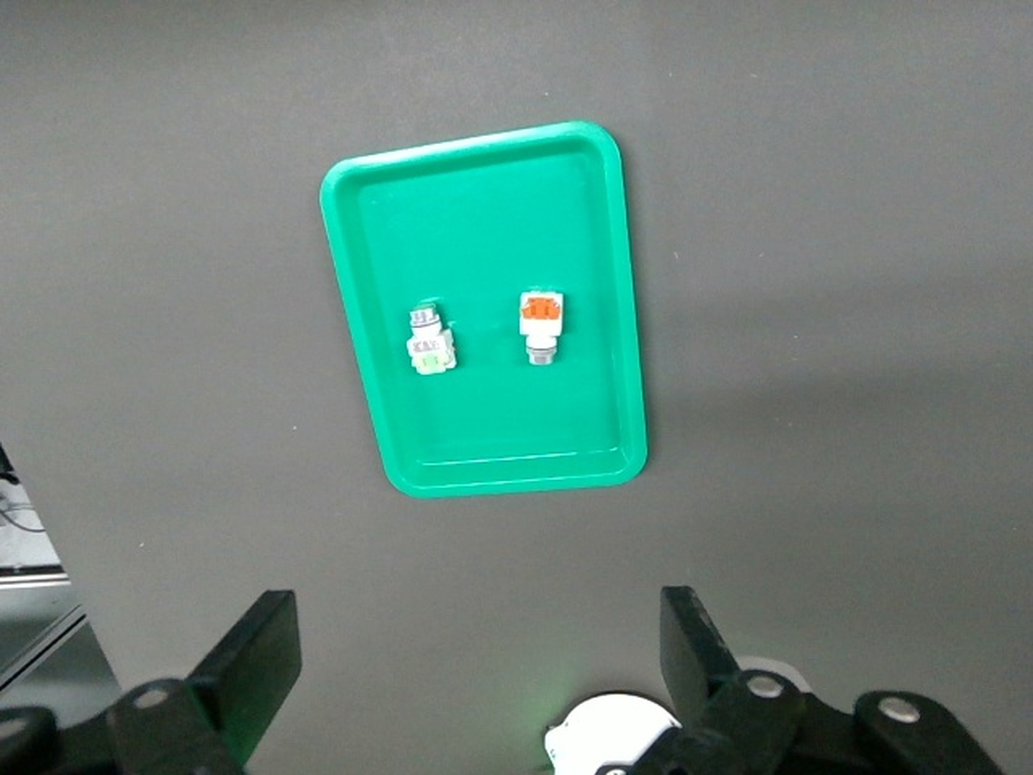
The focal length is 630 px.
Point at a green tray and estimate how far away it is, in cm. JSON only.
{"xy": [464, 225], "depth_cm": 57.0}
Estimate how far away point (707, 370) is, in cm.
58.8
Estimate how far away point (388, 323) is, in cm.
61.2
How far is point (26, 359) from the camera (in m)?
0.69
